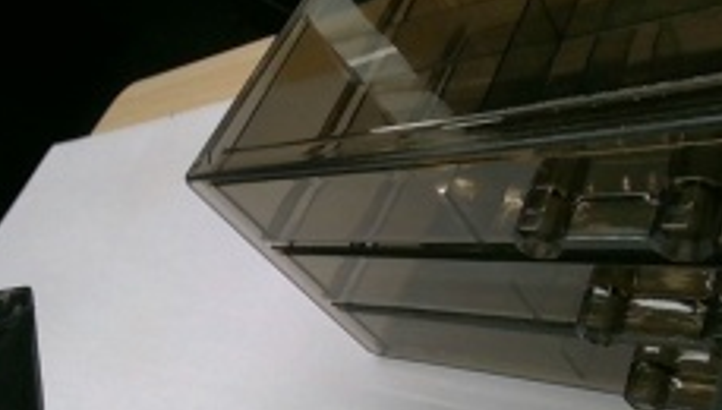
- I'm trying to tell which is farther from the camera, the spot at (581,326) or the spot at (33,134).
- The spot at (33,134).
- the depth at the spot at (143,134)?
- Around 533 millimetres.
- Estimate the distance from the camera to the spot at (528,279).
- Around 163 millimetres.
- How far away from the viewer does the spot at (644,402) sit?
- Around 168 millimetres.
